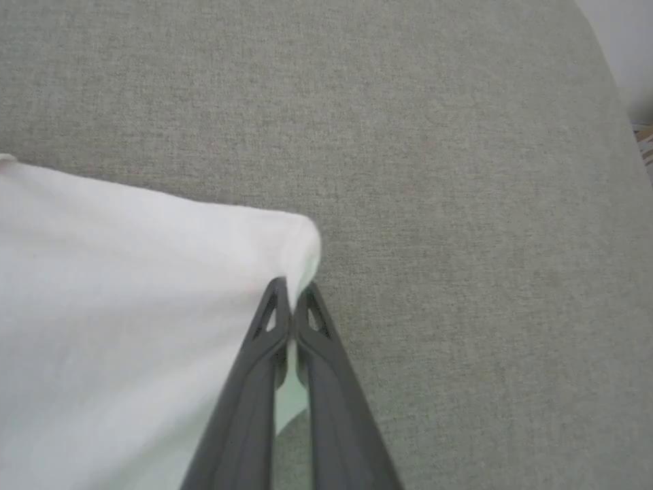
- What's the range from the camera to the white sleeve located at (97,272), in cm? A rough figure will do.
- The camera is 11 cm from the white sleeve located at (97,272).
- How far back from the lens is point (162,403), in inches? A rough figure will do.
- Maybe 4 in.
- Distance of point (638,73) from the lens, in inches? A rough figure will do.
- Roughly 20 in from the viewpoint.
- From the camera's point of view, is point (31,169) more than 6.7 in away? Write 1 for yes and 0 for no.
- 0
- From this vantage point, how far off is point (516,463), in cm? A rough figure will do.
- It's 14 cm away.
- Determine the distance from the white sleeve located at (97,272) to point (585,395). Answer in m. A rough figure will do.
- Somewhere around 0.21 m.
